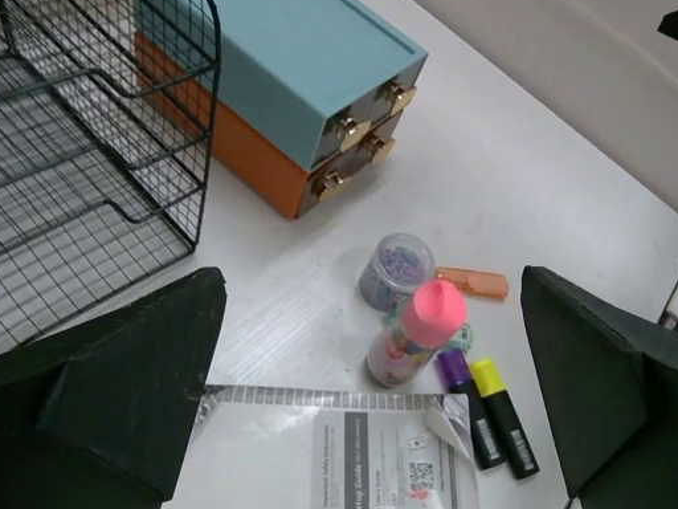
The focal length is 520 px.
If a box is put right beside the grey booklet seen at (360, 467) on its left-hand side in the picture, is it horizontally closer to the yellow highlighter seen at (505, 416) than the grey booklet seen at (360, 467) is?
[1] no
[2] yes
1
If the grey booklet seen at (360, 467) tows the orange tube seen at (477, 280) behind it, which way is the pair heading in the image, left or right?
[1] right
[2] left
2
In a 1x2 grid whose cells are indexed by increasing x, which cell contains the orange tube seen at (477, 280), column 0 or column 1?
[1] column 0
[2] column 1
2
If the camera pans right, does the purple highlighter seen at (484, 435) leave the frame later or earlier than whatever is at the centre right now?
[1] earlier
[2] later
2
Dragging both straight at the camera, does the orange tube seen at (477, 280) reach it after the pink-capped bottle seen at (425, 325)?
[1] no
[2] yes
2
Does a rightward nudge carry the yellow highlighter seen at (505, 416) toward the centre or away from the centre of the image?
[1] away from the centre
[2] toward the centre
1
